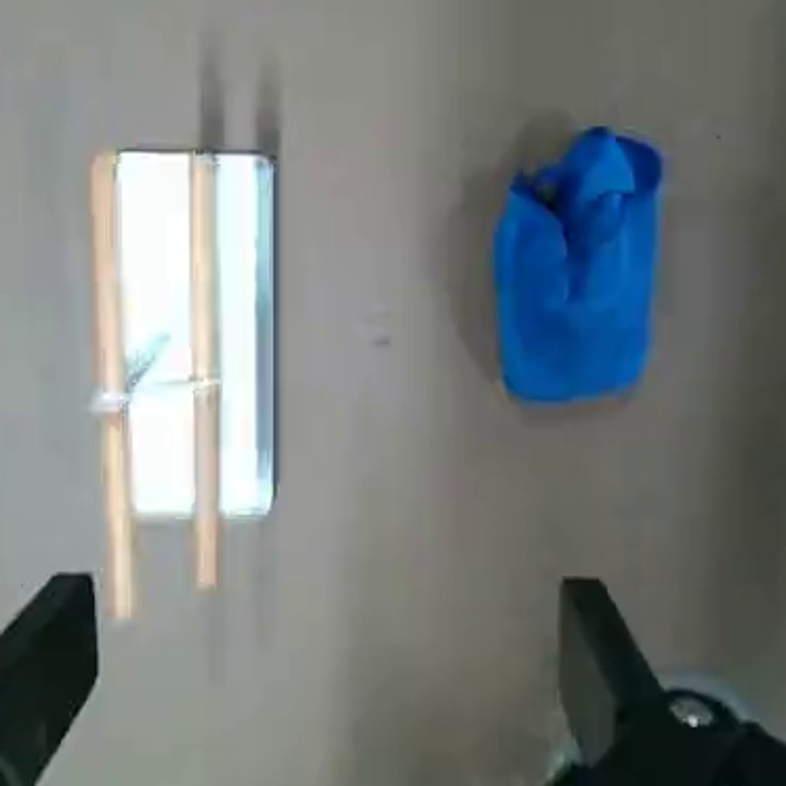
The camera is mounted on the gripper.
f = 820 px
### I need to center on the blue rag. Shift left or right?
[A] right
[B] left
[A]

### How far away from the viewer does the blue rag sit?
[A] 966 mm
[B] 1849 mm
[C] 504 mm
[D] 3540 mm
[C]

### Please report the up or down distance, in the wrist camera image, between the gripper's pointing line and the blue rag.
[A] up: 59 mm
[B] down: 59 mm
[A]

